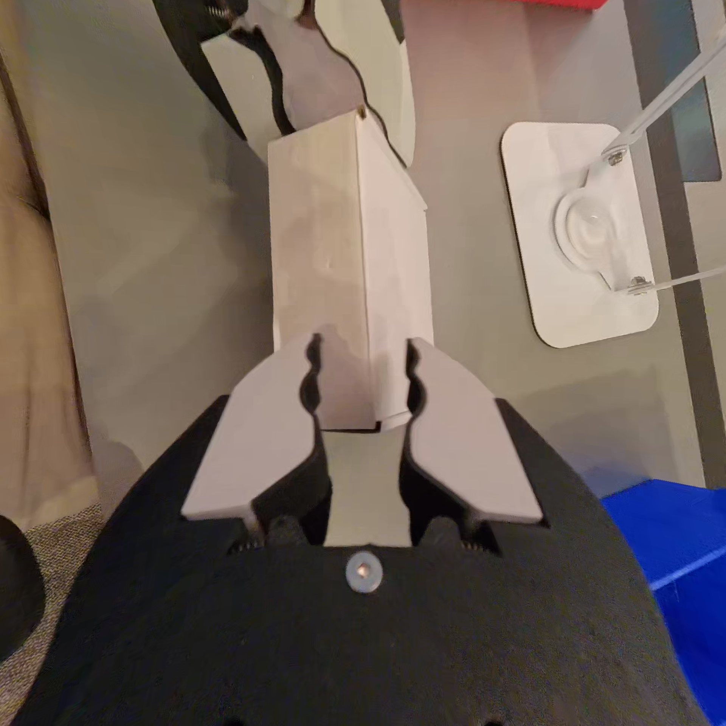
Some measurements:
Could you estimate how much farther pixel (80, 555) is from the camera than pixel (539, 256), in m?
0.375 meters
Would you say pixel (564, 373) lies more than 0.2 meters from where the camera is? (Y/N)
Y
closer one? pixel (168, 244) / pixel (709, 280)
pixel (168, 244)
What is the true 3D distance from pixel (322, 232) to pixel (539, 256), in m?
0.249 meters
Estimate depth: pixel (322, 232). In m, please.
0.148 meters
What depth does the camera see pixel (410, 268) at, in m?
0.185 meters
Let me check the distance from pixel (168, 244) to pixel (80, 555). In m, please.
0.836 meters
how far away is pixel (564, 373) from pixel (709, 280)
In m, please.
0.243 meters
